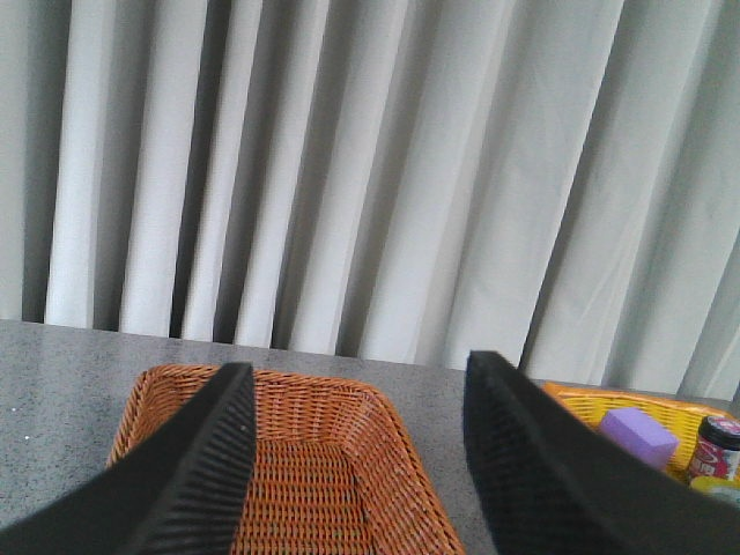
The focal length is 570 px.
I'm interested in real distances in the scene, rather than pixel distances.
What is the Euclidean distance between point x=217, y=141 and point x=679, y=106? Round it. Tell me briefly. The 3D distance between point x=217, y=141 and point x=679, y=106 comes to 62cm.
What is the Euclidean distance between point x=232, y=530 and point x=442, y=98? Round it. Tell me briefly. The 3D distance between point x=232, y=530 and point x=442, y=98 comes to 69cm.
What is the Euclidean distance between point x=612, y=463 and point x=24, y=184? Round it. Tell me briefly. The 3D distance between point x=612, y=463 and point x=24, y=184 comes to 74cm.
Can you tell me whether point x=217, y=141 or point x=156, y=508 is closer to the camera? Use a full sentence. In the depth comparison of point x=217, y=141 and point x=156, y=508, the closer one is point x=156, y=508.
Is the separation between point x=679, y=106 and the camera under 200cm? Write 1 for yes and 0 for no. 1
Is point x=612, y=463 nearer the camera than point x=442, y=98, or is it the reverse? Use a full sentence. Of point x=612, y=463 and point x=442, y=98, the lower depth value goes to point x=612, y=463.
